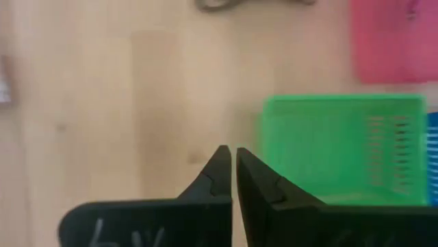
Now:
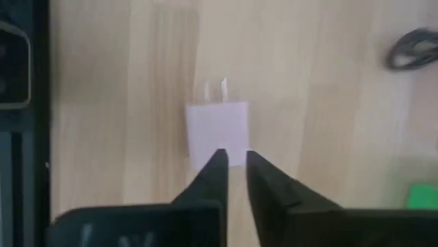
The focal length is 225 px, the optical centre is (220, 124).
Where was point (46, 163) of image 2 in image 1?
out of view
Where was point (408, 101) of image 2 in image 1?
[233, 37]
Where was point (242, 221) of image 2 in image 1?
[91, 166]
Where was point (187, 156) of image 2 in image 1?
[25, 110]
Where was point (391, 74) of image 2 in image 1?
[208, 16]
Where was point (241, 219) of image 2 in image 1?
[90, 164]
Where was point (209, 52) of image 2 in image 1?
[28, 20]
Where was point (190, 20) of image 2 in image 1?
out of view
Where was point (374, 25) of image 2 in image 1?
out of view
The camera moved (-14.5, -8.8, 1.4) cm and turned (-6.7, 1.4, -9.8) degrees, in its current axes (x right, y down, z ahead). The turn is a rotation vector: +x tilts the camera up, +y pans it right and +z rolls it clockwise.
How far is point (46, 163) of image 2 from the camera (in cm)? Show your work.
In image 1: out of view, so can't triangulate
Depth ≈ 15.7 cm
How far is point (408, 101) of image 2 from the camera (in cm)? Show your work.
In image 1: (233, 37)
Lens distortion: small
Without the rotation = (233, 37) rotated by (6.7, -1.4, 9.8) degrees = (246, 9)
Shift in x = 246 − 408 = -162 px
Pixels from centre = 246 − 220 = 26 px
Depth = (focal length × move right − pixels from centre × move ahead) / shift = (225 × (-14.5) − 26 × 1.4) / (-162) = (-3262.5 − 36.4) / (-162) = -3298.9 / (-162) = 20.4 cm
